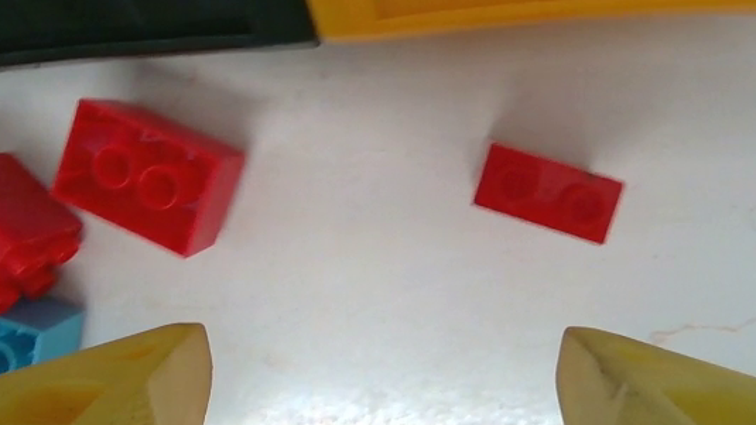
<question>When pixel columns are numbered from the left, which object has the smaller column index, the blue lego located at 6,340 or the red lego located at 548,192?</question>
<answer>the blue lego</answer>
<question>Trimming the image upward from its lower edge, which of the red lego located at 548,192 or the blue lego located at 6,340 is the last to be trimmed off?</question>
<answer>the red lego</answer>
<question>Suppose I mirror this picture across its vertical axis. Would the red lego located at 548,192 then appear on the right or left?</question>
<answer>left</answer>
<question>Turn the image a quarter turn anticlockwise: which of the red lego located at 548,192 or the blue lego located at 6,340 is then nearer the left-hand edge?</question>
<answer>the red lego</answer>
